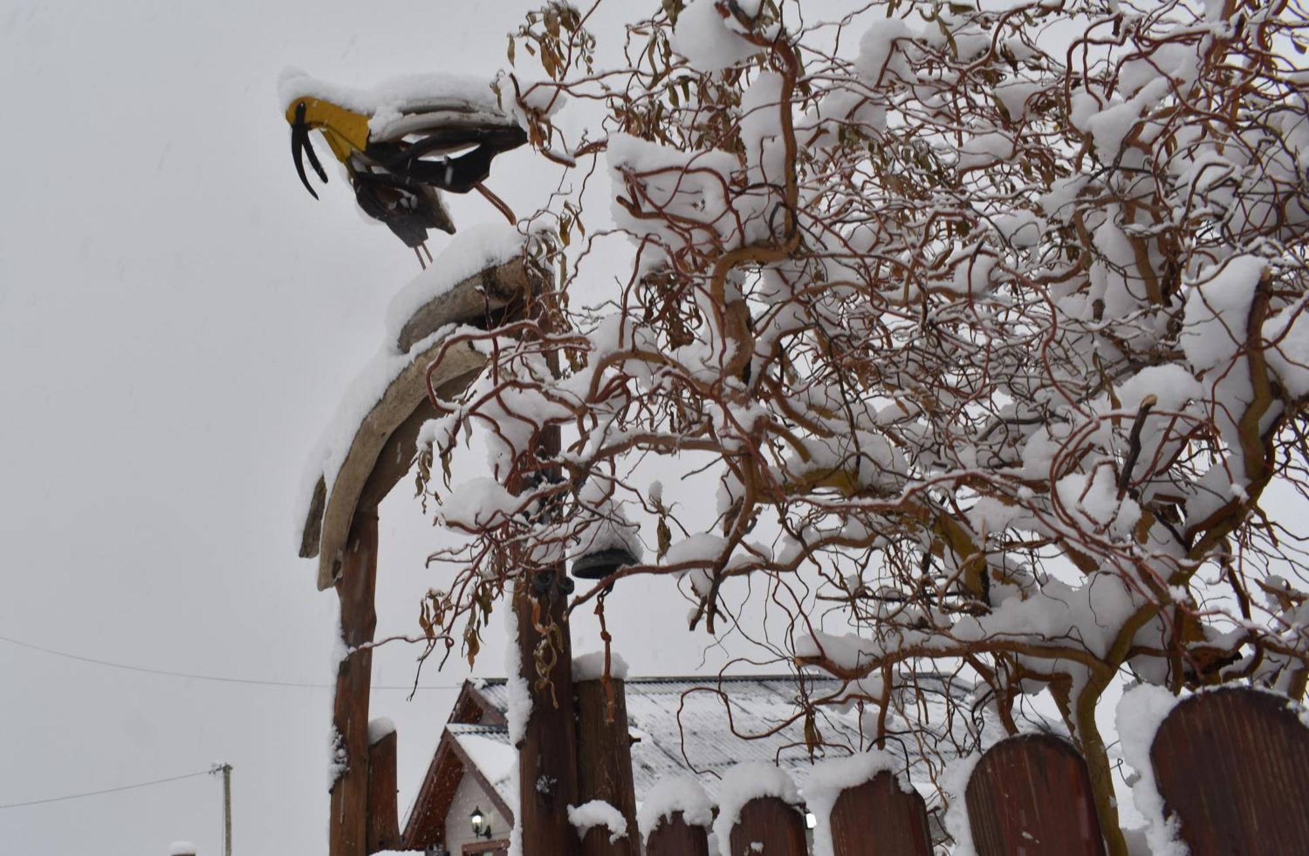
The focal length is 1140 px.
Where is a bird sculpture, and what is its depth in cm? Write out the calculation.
Pixel: (404, 154)
Edges: (292, 141), (525, 141)
Size in pixels = 525 − 292 = 233 px
Physical size ≈ 63.0 cm
Distance from the camera = focal length × physical size ÷ size in pixels = 1140 × 63.0 ÷ 233 = 308.2 cm
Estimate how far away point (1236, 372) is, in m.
2.050
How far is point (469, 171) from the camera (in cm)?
308.8
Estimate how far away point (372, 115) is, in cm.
308.4
